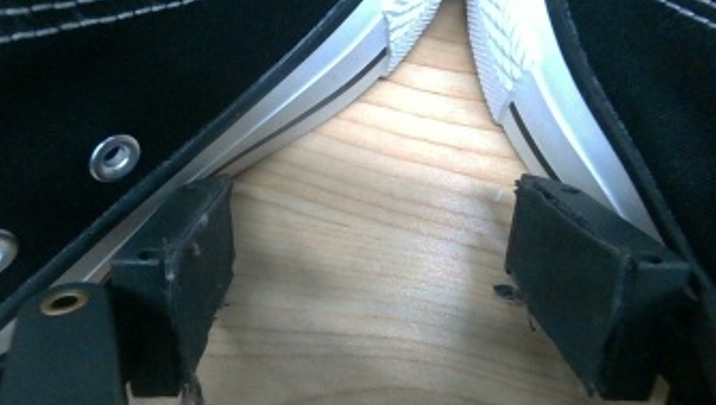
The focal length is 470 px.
1. checking depth order, the spot at pixel (391, 110) or the spot at pixel (209, 219) nearer the camera?
the spot at pixel (209, 219)
2. The spot at pixel (597, 198) is how far from the camera?
around 9.0cm
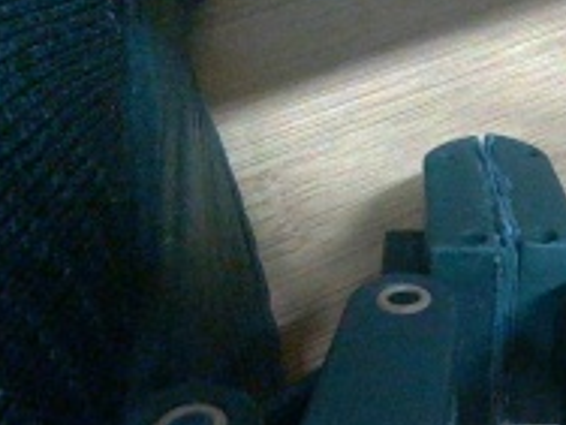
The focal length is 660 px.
3. checking depth order, the spot at pixel (501, 82) or the spot at pixel (438, 206) nearer the camera?
the spot at pixel (438, 206)
4. The spot at pixel (221, 176) is how far from the camera?
around 11.6cm
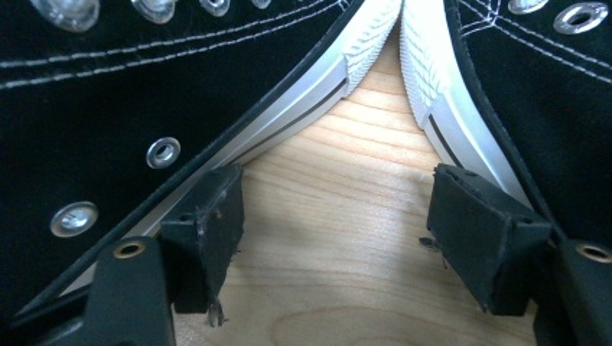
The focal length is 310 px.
5. checking depth order, the spot at pixel (104, 180) or the spot at pixel (295, 142) nearer the camera?
the spot at pixel (104, 180)
6. The spot at pixel (377, 64) is how far from the camera?
around 14.4cm
